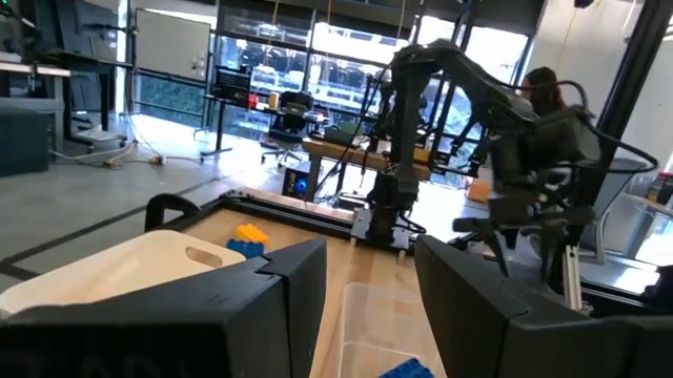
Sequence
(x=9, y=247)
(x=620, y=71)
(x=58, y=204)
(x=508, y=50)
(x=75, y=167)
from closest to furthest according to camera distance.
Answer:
(x=620, y=71) < (x=9, y=247) < (x=58, y=204) < (x=75, y=167) < (x=508, y=50)

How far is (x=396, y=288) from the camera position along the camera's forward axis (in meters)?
0.60

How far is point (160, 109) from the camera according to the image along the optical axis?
4.75 m

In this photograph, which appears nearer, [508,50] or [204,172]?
[204,172]

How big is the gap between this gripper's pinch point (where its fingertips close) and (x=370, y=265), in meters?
0.57

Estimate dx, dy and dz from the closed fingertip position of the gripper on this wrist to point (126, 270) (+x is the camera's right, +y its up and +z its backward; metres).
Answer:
(-0.269, -0.076, -0.300)

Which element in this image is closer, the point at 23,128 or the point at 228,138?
the point at 23,128

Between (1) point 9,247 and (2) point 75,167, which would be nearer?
(1) point 9,247

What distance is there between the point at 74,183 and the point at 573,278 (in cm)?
346.2

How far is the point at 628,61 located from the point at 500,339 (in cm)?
77.2

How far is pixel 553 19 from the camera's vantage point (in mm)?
4121

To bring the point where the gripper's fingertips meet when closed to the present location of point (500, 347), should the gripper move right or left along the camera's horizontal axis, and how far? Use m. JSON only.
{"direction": "right", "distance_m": 0.018}

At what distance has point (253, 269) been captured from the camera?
73 millimetres

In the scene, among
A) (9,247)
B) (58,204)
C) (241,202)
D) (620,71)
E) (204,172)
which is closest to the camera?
(620,71)

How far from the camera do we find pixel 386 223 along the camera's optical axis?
0.75 meters

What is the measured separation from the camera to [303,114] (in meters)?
3.79

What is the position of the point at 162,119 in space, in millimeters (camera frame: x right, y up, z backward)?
(-2525, 1041, -4814)

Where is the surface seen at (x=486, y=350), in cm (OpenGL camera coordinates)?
(2.8, -3.0, -6.4)

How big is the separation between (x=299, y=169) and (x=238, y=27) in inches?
106.46

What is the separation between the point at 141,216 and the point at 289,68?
271.4 centimetres

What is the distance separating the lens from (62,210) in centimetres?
234.2

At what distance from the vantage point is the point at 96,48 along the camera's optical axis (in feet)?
12.26

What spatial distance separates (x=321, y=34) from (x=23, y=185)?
3359 millimetres

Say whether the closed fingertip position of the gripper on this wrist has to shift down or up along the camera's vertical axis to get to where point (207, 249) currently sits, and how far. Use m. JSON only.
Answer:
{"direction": "down", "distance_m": 0.057}

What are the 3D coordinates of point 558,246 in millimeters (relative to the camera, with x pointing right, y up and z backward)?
(443, -109, -683)

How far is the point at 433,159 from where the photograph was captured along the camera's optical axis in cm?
229.8

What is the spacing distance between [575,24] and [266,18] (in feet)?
12.48
